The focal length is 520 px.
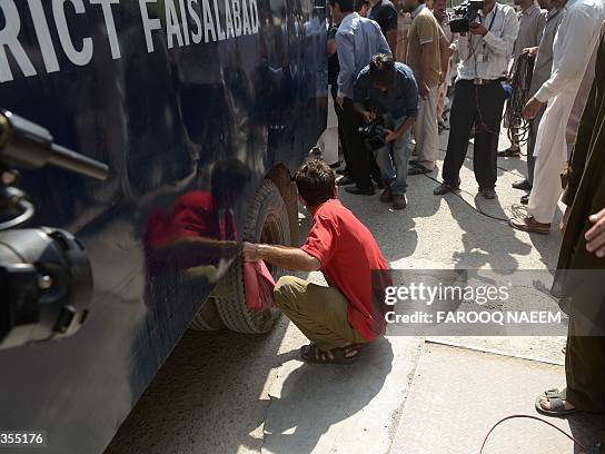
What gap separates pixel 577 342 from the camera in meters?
2.12

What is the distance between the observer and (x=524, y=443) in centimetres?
210

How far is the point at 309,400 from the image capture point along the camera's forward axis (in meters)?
2.43

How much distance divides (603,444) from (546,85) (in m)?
2.42

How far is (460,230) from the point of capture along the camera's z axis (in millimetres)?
4285

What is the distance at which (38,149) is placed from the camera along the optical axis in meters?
0.75

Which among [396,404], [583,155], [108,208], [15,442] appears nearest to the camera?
[15,442]

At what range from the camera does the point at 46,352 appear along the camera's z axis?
1114 mm

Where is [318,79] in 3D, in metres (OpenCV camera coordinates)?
(0.13, -1.17, 4.13)

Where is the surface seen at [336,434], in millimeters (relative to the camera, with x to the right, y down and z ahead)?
(145, 883, 2213)

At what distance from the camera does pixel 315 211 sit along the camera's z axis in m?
2.63

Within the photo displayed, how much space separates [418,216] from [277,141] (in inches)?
84.6

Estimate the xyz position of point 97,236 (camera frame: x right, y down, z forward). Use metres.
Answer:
(-0.50, 0.02, 1.27)

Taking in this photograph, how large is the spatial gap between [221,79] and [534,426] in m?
1.92

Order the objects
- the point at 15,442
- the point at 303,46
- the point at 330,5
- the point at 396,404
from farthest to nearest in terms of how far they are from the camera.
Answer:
the point at 330,5
the point at 303,46
the point at 396,404
the point at 15,442

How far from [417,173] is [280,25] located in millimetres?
3279

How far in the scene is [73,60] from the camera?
1.17 metres

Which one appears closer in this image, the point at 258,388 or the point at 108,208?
the point at 108,208

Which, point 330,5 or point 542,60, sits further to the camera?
point 330,5

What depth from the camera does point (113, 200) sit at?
1.33 meters

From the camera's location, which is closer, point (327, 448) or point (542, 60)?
point (327, 448)

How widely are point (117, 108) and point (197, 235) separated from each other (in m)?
0.60

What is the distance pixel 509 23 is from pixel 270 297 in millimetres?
3386
